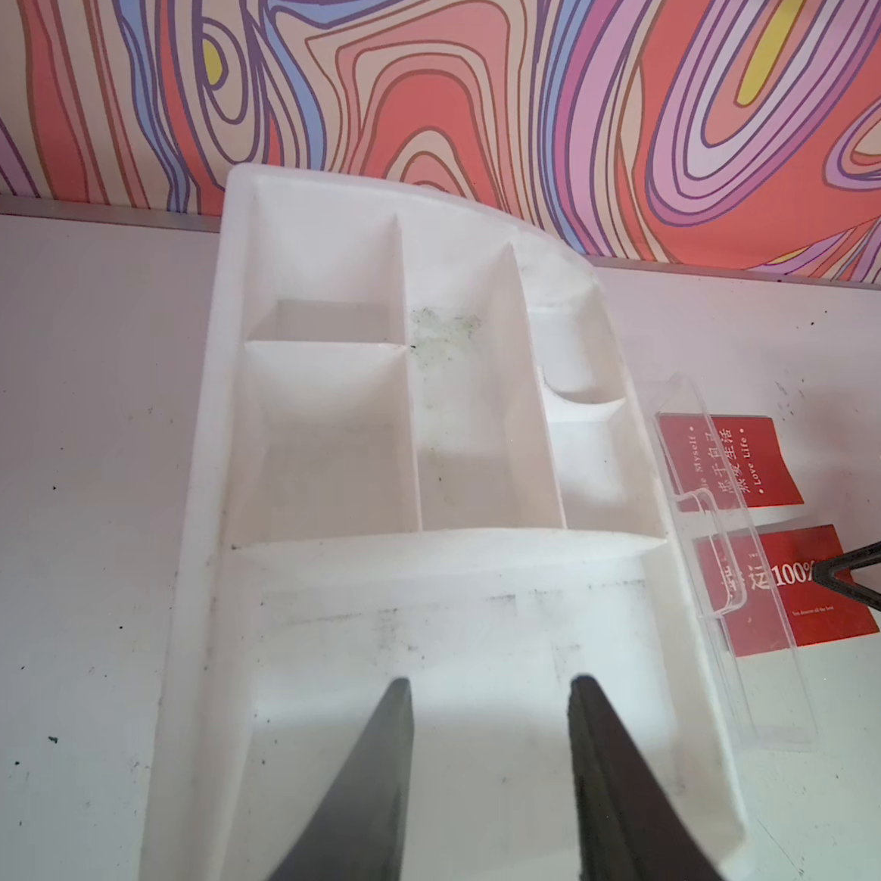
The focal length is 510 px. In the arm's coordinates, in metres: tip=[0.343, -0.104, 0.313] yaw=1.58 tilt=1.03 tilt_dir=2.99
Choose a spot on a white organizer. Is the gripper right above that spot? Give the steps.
White organizer: at (456, 375)
Going straight down, the gripper lands at: (375, 734)
Error right in the image ~ 0.006 m
Error up in the image ~ 0.130 m
Image right, in the arm's axes = (cos(yaw), sin(yaw)) = (cos(1.58), sin(1.58)) = (-0.009, 1.000)
Image up, in the arm's axes = (-sin(yaw), cos(yaw)) = (-1.000, -0.009)
Move = error right * image right + error up * image up = 0.006 * (-0.009, 1.000) + 0.130 * (-1.000, -0.009) = (-0.130, 0.005) m
Goal = tip + move = (0.343, -0.104) + (-0.130, 0.005) = (0.213, -0.099) m
Length of the move = sqrt((-0.130)**2 + 0.005**2) = 0.130 m
Lined up (within 0.02 m)? 0.130 >= 0.02, so no
